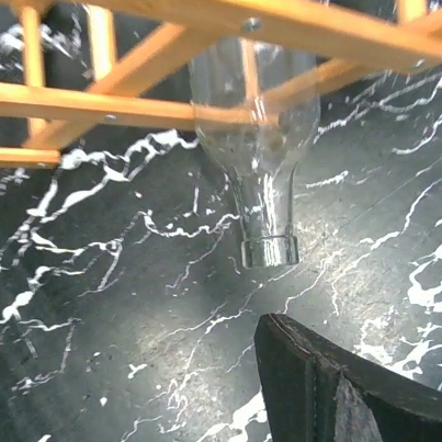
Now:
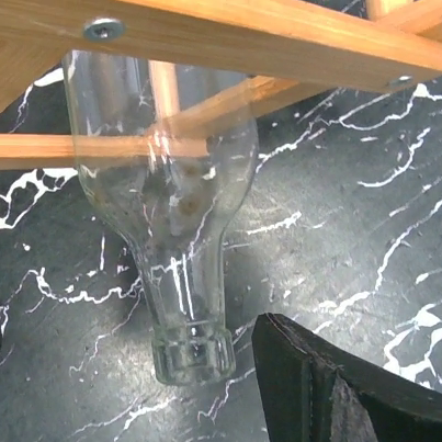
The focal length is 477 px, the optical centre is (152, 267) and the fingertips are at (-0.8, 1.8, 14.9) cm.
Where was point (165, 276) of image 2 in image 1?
[254, 193]
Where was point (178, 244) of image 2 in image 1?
[267, 170]
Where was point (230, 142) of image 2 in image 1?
[301, 106]
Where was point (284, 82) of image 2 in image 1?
[340, 67]
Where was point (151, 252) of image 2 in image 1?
[246, 176]
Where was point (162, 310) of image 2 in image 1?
[250, 217]
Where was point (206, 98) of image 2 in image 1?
[285, 81]
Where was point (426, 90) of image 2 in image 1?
out of view
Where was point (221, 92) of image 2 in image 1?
[295, 77]
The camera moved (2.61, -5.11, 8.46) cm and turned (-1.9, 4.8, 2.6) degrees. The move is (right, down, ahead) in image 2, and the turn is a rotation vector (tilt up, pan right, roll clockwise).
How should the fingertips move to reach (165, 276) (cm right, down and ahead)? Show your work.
Same point in image 1: (254, 193)
Lens distortion: small
With the camera's turn undone = (254, 193) rotated by (1.9, -4.8, -2.6) degrees = (210, 174)
Parallax in y = 174 - 276 = -102 px
Pixels from centre = 174 - 267 = -93 px
Depth = (focal length * move down - pixels from centre * move ahead) / parallax = (477 * (-5.11) - (-93) * 8.46) / (-102) = (-2437.47 - (-786.78)) / (-102) = -1650.69 / (-102) = 16.2 cm
Right of the camera = (x - centre x) * depth / focal length = (165 - 152) * 16.2 / 477 = 0.4 cm
Down from the camera = (y - centre y) * depth / focal length = (276 - 267) * 16.2 / 477 = 0.3 cm
Offset = (right, down, depth) - fingertips = (0.4, 0.3, 16.2) - (-0.8, 1.8, 14.9) = (1.2, -1.5, 1.3) cm
Would closing now pinch that exact spot? no
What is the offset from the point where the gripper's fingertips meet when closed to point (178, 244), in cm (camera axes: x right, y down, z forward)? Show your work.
Same point in image 1: (267, 170)
Lens distortion: small
With the camera's turn undone = (267, 170) rotated by (1.9, -4.8, -2.6) degrees = (221, 151)
Parallax in y = 151 - 244 = -93 px
Pixels from centre = 151 - 267 = -116 px
Depth = (focal length * move down - pixels from centre * move ahead) / parallax = (477 * (-5.11) - (-116) * 8.46) / (-93) = (-2437.47 - (-981.36)) / (-93) = -1456.11 / (-93) = 15.7 cm
Right of the camera = (x - centre x) * depth / focal length = (178 - 152) * 15.7 / 477 = 0.9 cm
Down from the camera = (y - centre y) * depth / focal length = (244 - 267) * 15.7 / 477 = -0.8 cm
Offset = (right, down, depth) - fingertips = (0.9, -0.8, 15.7) - (-0.8, 1.8, 14.9) = (1.7, -2.6, 0.8) cm
Would closing now pinch that exact spot? no
